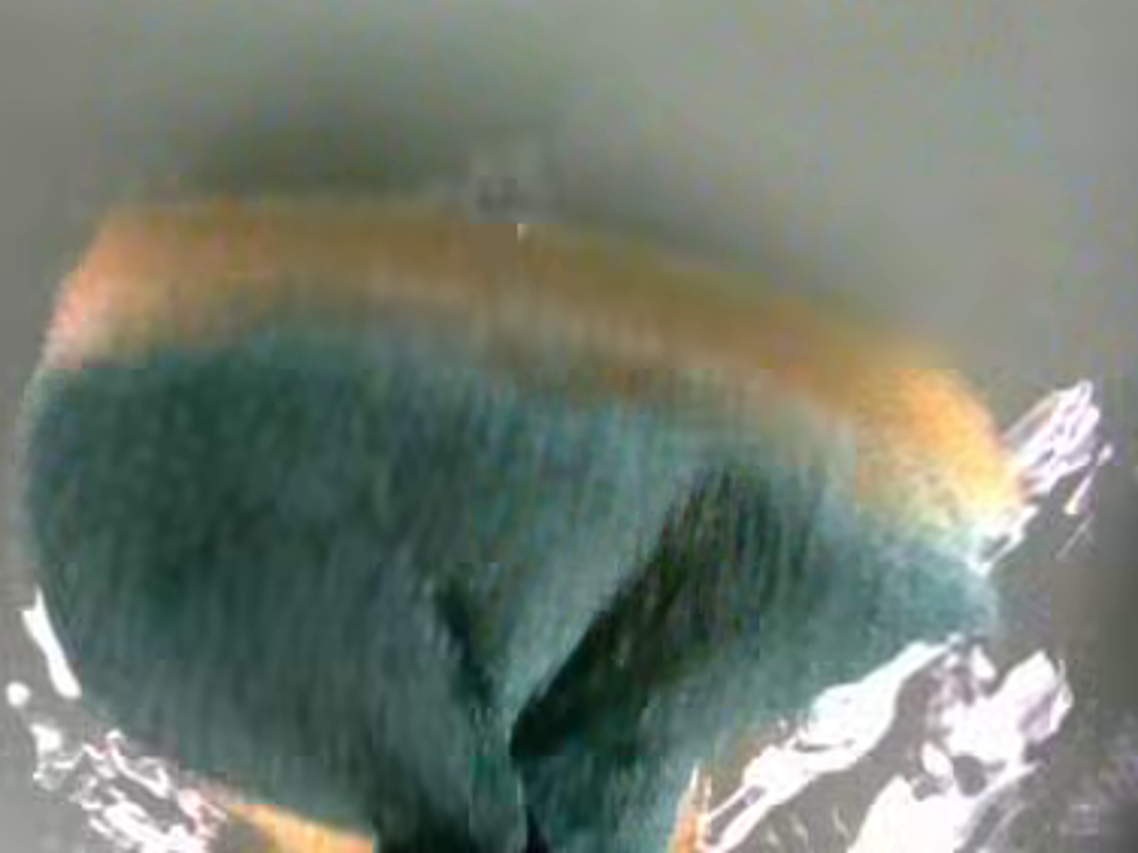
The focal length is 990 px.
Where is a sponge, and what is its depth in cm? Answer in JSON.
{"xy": [491, 500], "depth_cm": 8.7}
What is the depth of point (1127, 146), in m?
0.09
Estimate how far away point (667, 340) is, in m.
0.09
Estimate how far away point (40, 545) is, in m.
0.09
